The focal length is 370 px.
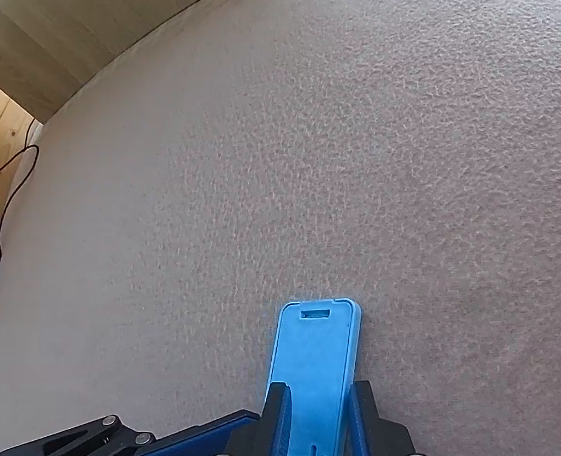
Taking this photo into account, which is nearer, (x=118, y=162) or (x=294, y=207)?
(x=294, y=207)

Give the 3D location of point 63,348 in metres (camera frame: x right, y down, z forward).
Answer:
(-0.184, 0.089, 0.260)

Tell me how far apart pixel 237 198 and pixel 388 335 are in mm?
108

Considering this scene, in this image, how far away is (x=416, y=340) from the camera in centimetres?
12.1

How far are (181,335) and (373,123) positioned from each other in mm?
143

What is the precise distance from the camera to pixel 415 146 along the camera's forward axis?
151mm

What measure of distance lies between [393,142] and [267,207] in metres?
0.067

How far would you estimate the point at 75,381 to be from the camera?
0.235 metres

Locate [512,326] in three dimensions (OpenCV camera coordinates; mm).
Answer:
(78, 30, 104)

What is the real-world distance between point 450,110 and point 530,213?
0.060 m

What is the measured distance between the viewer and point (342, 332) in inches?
5.09

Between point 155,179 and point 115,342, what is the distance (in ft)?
0.375

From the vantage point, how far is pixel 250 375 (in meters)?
0.153

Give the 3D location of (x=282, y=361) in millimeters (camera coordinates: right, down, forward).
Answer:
(0, 52, 138)

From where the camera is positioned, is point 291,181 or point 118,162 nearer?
point 291,181

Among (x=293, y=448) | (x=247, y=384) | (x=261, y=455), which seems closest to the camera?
(x=261, y=455)

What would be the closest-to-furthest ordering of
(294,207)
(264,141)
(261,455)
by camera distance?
(261,455), (294,207), (264,141)

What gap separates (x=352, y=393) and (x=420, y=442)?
0.106 ft

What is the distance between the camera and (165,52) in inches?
13.83

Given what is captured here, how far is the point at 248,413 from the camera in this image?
0.129 metres

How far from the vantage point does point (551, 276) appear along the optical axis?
102 mm

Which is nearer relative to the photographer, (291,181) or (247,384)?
(247,384)

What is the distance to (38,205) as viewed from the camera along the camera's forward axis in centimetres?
42.3
